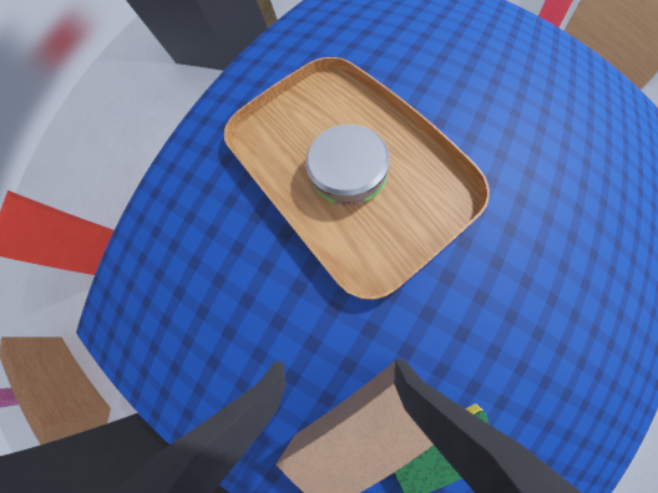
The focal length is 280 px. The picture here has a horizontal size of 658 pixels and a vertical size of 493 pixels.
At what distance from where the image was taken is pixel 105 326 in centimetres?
31.7

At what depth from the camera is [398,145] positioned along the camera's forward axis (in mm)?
303

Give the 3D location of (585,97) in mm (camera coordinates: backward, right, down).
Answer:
(-288, 424, -262)

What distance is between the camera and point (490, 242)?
0.268 m

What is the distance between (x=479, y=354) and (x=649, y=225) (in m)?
0.372

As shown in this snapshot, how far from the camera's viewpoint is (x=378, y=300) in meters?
0.273

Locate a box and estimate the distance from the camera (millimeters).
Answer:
[354, 445], 182 millimeters

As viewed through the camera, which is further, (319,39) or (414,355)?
(319,39)

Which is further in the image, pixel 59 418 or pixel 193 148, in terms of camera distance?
pixel 59 418

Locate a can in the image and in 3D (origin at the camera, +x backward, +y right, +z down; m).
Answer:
(348, 164), at (-0.268, 0.019, -0.080)

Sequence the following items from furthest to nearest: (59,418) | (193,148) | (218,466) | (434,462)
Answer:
(59,418) → (193,148) → (434,462) → (218,466)

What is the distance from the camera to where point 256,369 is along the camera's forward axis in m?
0.274

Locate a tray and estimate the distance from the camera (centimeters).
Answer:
[376,225], 28.6 centimeters

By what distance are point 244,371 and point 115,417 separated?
1846 millimetres

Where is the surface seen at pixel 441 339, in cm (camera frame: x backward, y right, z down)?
(-25.5, 11.2, 9.1)

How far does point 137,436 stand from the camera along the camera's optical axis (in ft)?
1.639

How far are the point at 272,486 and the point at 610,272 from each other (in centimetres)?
49.8

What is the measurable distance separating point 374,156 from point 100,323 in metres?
0.444

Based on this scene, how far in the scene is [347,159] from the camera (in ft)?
0.883

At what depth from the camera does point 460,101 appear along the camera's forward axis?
310mm
